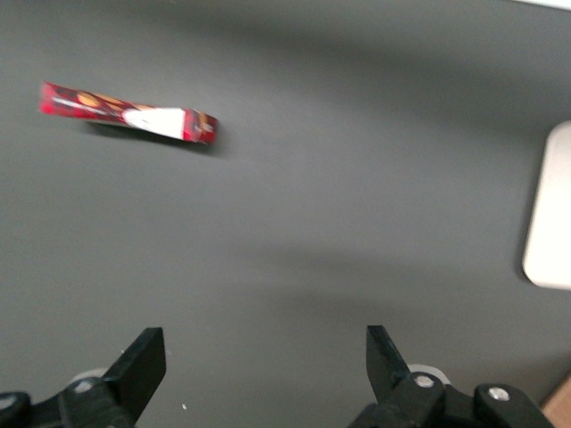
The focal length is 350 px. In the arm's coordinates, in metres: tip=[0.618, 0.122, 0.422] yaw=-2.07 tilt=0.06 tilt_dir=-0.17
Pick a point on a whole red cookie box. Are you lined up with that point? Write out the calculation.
Whole red cookie box: pixel (125, 112)
Where the gripper would land: (284, 222)
Error right in the image ≈ -0.208 m
Error up in the image ≈ 0.161 m
Image right, in the arm's axes = (cos(yaw), sin(yaw)) = (cos(-2.07), sin(-2.07)) = (-0.479, -0.878)
Image up, in the arm's axes = (-sin(yaw), cos(yaw)) = (0.878, -0.479)
Move = error right × image right + error up × image up = -0.208 × (-0.479, -0.878) + 0.161 × (0.878, -0.479) = (0.241, 0.106) m
Goal = tip + move = (0.618, 0.122) + (0.241, 0.106) = (0.859, 0.228) m
Distance to move = √(0.241² + 0.106²) = 0.263 m
Lined up (within 0.02 m)? 0.263 ≥ 0.02, so no
